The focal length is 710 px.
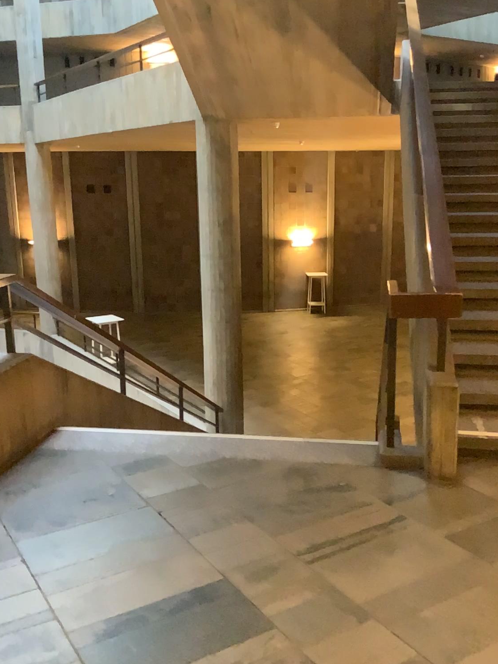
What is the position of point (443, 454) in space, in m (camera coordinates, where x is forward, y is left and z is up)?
(3.43, -0.95, -0.60)

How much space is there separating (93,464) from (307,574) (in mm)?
1475

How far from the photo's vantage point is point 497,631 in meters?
2.32

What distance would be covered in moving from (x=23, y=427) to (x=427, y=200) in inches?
101

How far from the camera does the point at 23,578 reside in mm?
2690

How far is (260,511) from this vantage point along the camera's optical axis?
3.19 metres

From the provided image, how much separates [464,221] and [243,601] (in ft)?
11.0

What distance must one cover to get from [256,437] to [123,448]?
2.51ft

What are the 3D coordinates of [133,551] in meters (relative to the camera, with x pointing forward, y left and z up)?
(2.86, 0.46, -0.88)

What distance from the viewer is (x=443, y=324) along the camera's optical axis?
11.4ft

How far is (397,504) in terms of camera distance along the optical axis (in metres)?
3.23

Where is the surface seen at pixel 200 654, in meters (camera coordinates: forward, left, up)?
(2.24, 0.15, -1.02)

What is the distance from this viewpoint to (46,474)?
141 inches

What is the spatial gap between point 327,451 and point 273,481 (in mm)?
485

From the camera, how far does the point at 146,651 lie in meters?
2.26

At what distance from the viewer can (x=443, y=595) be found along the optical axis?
253 centimetres

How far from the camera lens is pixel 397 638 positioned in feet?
7.55
